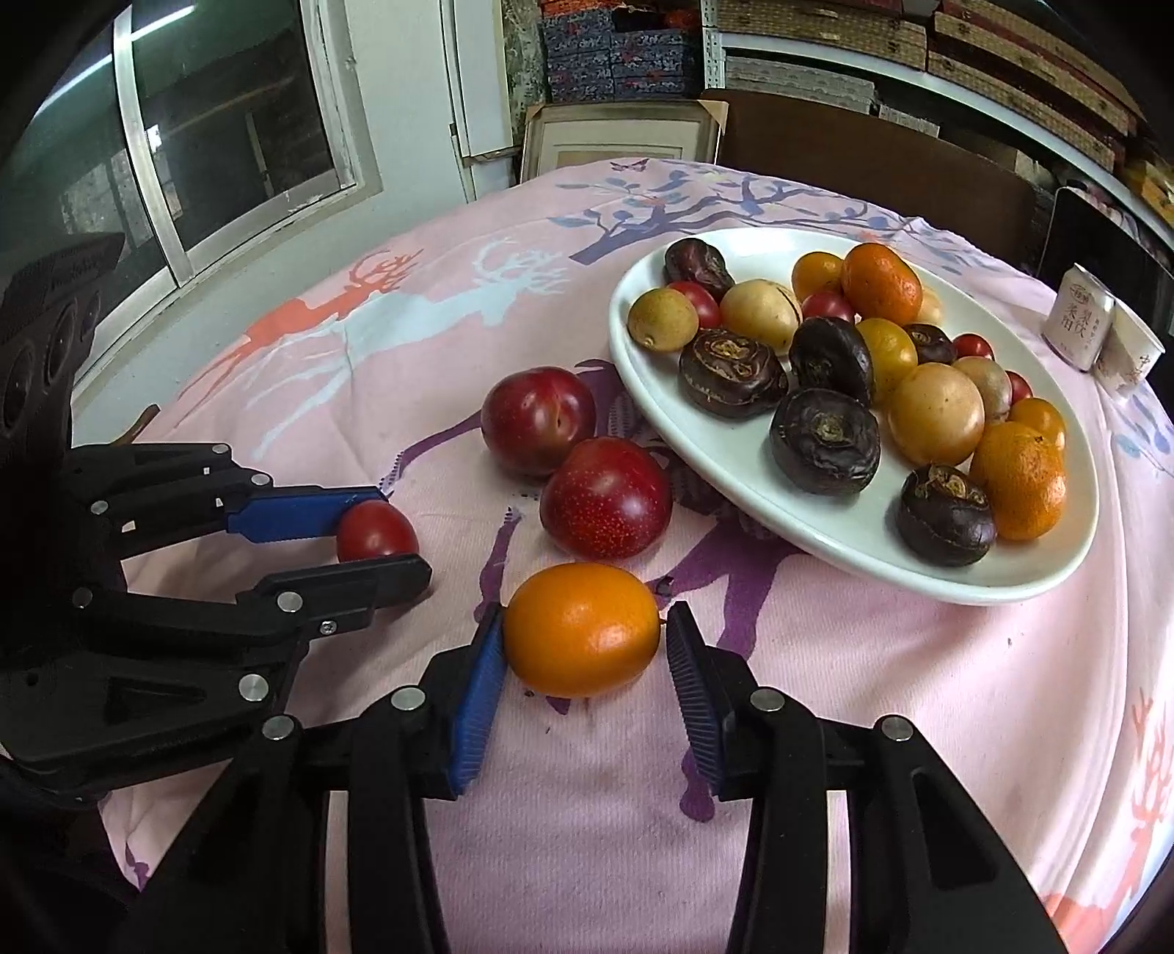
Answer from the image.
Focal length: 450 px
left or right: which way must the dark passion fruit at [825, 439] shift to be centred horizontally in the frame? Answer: left
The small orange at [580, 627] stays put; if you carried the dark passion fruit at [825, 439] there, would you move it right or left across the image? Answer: left
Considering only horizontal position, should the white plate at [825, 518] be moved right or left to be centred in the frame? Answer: left
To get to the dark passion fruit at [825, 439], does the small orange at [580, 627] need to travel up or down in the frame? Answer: up
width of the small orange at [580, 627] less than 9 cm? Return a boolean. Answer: true
